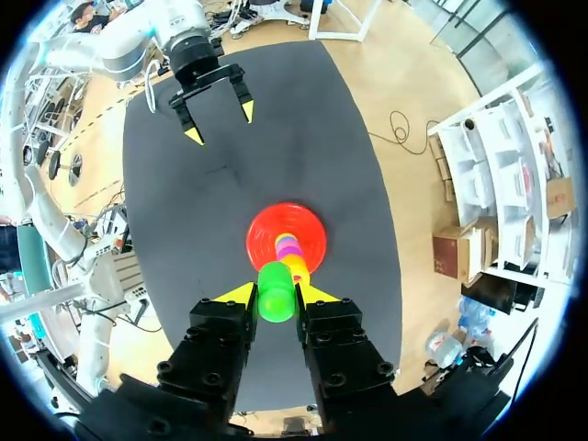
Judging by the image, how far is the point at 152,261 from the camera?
16.87 inches

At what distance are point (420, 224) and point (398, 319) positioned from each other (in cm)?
105.4

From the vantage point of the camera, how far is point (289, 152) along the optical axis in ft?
1.372

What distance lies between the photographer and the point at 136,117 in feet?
1.386

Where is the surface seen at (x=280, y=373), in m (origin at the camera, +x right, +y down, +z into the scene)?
(-0.008, 0.460, 0.424)

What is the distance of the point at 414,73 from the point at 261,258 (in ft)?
6.837

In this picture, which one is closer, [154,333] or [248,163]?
[248,163]

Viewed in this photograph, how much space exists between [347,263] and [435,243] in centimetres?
127.3

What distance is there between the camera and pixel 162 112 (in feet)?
1.381

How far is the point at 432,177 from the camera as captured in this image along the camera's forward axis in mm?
1174

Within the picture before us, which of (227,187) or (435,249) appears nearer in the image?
(227,187)

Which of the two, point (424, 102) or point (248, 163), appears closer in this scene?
point (248, 163)

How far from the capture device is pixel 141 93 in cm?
42.0

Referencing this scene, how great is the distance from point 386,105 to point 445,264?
129.4cm

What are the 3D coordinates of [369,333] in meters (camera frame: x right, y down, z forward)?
(0.236, 0.326, 0.420)

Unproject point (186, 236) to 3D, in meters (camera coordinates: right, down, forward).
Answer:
(-0.234, 0.052, 0.425)

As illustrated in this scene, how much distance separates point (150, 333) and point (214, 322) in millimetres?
1815

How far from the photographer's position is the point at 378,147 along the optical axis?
117.6 centimetres

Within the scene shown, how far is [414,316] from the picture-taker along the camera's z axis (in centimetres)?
119.1

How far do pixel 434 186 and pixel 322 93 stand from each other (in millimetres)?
1324

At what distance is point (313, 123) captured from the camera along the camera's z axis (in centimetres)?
41.6
